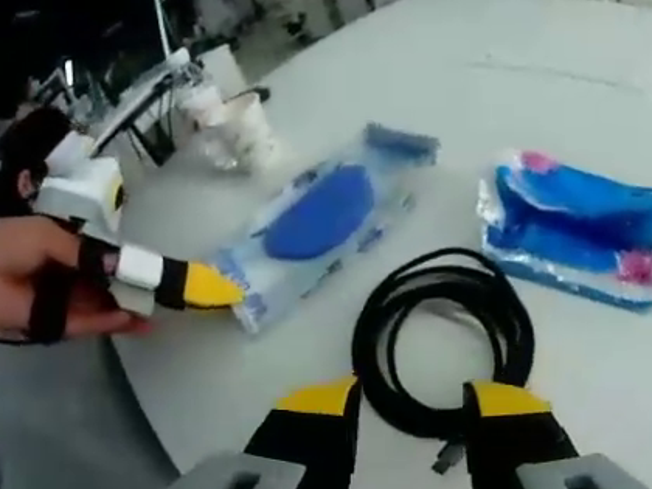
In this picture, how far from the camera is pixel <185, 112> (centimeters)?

36.8cm

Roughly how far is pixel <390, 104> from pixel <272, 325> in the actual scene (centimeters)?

29.5cm

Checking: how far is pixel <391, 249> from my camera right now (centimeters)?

23.8cm

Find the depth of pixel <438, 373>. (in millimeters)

169mm

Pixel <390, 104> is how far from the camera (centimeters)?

37.7cm

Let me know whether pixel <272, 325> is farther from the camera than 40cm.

no

